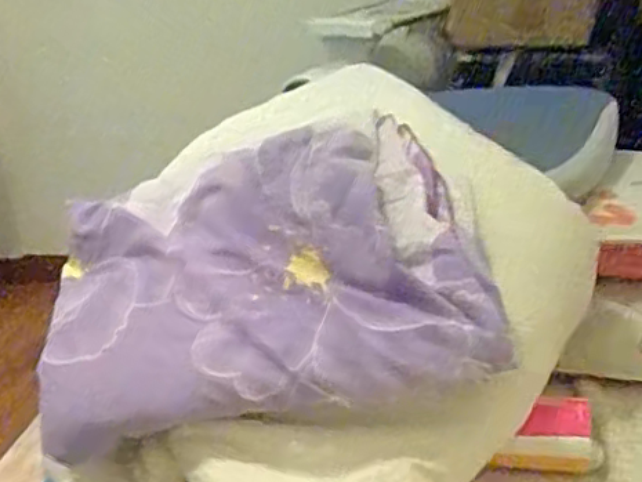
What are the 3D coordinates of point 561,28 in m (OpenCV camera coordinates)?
(0.378, -0.335, 1.210)

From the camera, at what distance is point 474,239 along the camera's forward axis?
0.65 metres

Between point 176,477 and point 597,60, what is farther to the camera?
point 597,60

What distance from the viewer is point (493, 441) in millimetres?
666

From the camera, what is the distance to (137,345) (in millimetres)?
642

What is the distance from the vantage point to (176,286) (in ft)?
2.22

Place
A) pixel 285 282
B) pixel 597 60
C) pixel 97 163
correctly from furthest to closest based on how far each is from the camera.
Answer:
pixel 97 163 → pixel 597 60 → pixel 285 282

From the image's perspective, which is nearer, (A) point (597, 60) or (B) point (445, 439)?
(B) point (445, 439)

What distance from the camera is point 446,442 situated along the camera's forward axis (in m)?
0.62

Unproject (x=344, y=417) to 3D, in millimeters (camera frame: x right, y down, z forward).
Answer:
(19, 139, 608)

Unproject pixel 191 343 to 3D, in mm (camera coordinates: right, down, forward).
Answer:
(-104, 82, 619)

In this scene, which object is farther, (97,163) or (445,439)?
(97,163)

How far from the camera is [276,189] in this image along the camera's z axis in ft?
2.40

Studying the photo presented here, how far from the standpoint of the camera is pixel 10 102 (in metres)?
1.76

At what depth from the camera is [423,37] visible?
57.96 inches

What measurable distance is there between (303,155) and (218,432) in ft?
0.88

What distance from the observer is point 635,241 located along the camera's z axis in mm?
786

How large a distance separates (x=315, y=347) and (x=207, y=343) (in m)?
0.09

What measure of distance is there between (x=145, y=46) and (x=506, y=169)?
1068 millimetres

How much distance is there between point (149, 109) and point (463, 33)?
2.444ft

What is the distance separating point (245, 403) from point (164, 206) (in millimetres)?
244

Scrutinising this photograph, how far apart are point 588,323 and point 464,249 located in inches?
9.92

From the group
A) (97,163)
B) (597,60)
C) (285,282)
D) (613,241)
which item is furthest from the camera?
(97,163)
